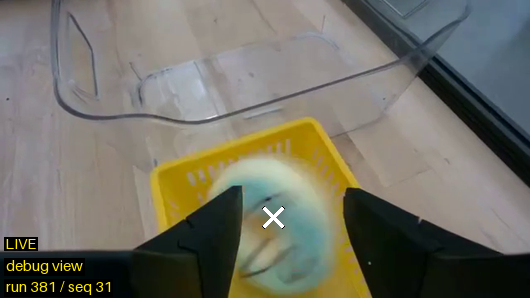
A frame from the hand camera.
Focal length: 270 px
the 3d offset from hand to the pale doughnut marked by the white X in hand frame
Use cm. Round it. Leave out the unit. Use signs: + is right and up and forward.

(-1, -3, +2)

